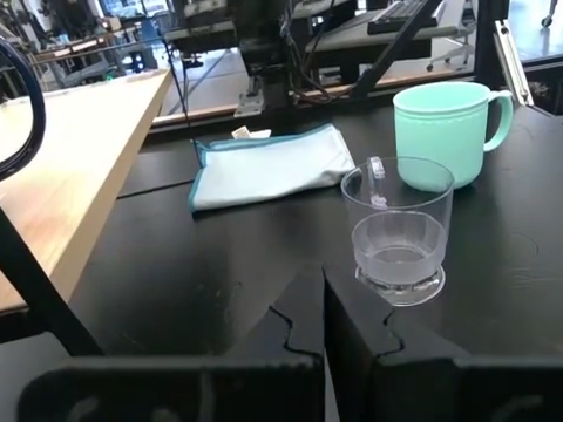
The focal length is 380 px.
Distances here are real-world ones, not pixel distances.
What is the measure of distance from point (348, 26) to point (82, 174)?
3.437ft

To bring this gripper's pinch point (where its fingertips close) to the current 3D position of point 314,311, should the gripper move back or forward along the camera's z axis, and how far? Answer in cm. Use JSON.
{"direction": "back", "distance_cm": 3.6}

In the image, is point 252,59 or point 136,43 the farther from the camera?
point 136,43

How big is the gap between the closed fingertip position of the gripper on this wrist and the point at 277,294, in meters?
0.20

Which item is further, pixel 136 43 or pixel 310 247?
pixel 136 43

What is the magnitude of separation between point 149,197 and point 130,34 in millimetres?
4667

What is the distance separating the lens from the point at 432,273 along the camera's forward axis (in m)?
0.27

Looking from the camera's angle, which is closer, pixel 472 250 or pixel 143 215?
pixel 472 250

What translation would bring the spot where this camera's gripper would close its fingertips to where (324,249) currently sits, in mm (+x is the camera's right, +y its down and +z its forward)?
(27, 14, 230)

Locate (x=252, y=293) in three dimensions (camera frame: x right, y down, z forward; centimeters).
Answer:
(-2.3, 6.7, 30.6)

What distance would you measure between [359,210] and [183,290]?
173 millimetres

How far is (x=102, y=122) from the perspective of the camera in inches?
10.72

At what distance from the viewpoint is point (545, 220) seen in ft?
1.04

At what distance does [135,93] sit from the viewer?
13.74 inches

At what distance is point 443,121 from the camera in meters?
0.34

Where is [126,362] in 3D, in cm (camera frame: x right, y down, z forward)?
(-1.4, 1.4, 3.5)

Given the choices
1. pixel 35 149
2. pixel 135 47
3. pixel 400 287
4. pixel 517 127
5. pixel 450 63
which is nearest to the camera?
pixel 35 149

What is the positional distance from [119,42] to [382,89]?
4396mm

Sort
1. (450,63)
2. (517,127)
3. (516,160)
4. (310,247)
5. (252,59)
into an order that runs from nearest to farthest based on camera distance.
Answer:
(310,247), (516,160), (517,127), (252,59), (450,63)

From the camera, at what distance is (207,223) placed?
0.41 meters

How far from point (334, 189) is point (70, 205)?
308mm

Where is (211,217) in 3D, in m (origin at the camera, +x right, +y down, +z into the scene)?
(-0.077, 0.007, 0.422)

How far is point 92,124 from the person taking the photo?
0.889 feet

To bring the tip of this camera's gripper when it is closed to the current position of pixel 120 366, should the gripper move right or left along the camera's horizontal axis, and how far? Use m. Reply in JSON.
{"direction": "left", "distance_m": 0.026}

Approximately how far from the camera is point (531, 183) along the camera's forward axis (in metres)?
0.37

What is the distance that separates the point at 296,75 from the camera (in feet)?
2.23

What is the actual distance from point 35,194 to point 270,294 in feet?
0.59
